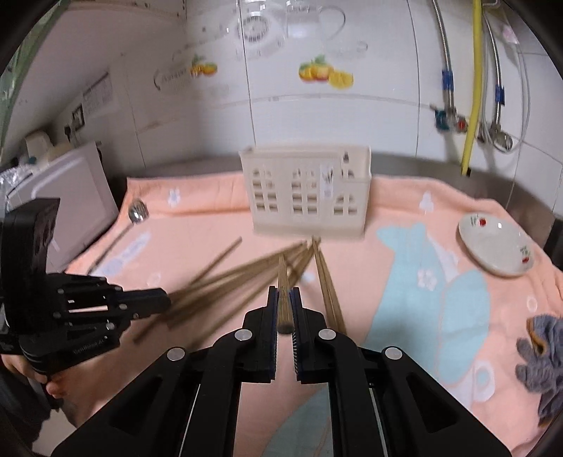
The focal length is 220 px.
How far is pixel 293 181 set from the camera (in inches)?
11.79

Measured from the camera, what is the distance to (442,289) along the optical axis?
0.23 meters

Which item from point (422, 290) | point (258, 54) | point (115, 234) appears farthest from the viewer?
point (115, 234)

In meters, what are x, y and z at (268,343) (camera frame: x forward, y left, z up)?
(0.070, 0.004, -0.037)

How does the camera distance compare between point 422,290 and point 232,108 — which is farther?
point 232,108

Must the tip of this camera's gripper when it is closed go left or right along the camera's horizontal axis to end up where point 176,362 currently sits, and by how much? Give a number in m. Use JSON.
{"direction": "left", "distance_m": 0.034}

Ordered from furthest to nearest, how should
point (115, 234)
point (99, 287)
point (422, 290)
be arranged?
point (115, 234) → point (422, 290) → point (99, 287)

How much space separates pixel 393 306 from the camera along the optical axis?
0.747 feet

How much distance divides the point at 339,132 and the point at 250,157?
0.19 meters

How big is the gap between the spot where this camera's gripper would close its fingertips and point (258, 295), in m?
0.14

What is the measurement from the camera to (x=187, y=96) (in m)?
0.36

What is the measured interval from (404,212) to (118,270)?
57.3cm

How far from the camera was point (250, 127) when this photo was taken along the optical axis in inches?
15.40

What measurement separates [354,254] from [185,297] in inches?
9.85

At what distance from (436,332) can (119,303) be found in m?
0.32

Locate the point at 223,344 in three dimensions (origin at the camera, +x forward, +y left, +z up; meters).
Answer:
(0.066, 0.020, -0.036)

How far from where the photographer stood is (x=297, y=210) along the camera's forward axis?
12.91 inches

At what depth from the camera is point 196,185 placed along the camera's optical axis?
447mm

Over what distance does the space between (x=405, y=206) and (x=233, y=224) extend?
1.126 ft

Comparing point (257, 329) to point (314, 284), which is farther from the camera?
point (314, 284)

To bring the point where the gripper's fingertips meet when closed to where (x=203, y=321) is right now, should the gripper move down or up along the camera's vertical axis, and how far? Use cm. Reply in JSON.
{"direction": "down", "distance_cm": 6.2}

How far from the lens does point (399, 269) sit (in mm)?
276

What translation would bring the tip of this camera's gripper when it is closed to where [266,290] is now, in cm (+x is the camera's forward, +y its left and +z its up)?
(14.1, 1.9, -2.9)

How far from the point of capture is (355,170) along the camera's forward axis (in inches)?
12.73

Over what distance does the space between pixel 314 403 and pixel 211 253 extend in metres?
0.27

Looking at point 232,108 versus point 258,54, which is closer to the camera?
point 258,54

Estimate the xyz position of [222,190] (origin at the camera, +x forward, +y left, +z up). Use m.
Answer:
(0.430, 0.120, 0.101)
